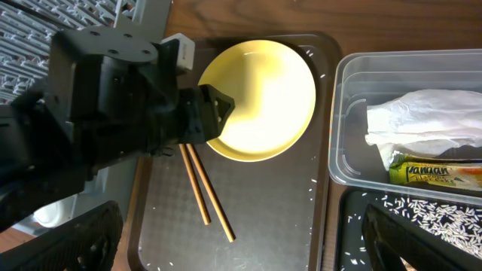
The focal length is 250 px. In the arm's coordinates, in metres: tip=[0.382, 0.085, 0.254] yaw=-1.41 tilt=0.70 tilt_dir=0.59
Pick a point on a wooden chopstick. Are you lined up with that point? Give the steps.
Wooden chopstick: at (199, 199)
Spot straight below the gripper: (301, 195)
Gap right in the picture ≈ -0.153 m
Gap up in the picture ≈ -0.011 m
Picture right, in the arm's axes = (cos(yaw), sin(yaw)) = (cos(-1.41), sin(-1.41)) = (0.160, -0.987)
Picture up, in the arm's axes = (-sin(yaw), cos(yaw)) = (0.987, 0.160)
Move = gap right * picture right + gap up * picture up = -0.153 * (0.160, -0.987) + (-0.011) * (0.987, 0.160) = (-0.035, 0.149) m
Target = tip + move = (0.382, 0.085) + (-0.035, 0.149) = (0.347, 0.234) m
Length of the move = sqrt((-0.035)^2 + 0.149^2) = 0.153 m
Lined up (within 0.02 m)? 0.153 >= 0.02, so no
